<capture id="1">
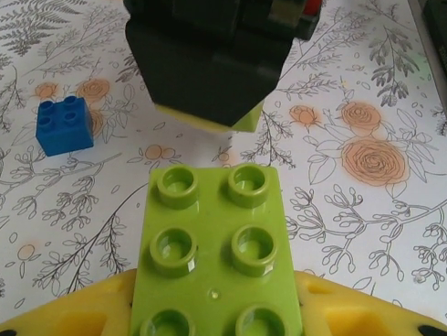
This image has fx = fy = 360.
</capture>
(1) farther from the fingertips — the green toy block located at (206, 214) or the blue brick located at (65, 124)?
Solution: The blue brick.
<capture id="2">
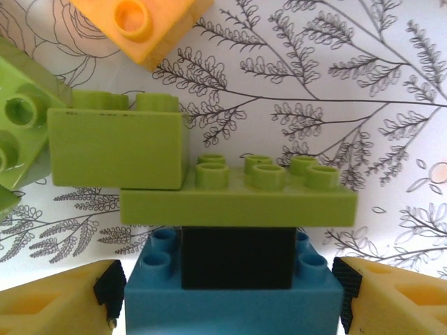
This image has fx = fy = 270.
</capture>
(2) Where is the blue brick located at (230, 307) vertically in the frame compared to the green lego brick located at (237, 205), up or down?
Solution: Down.
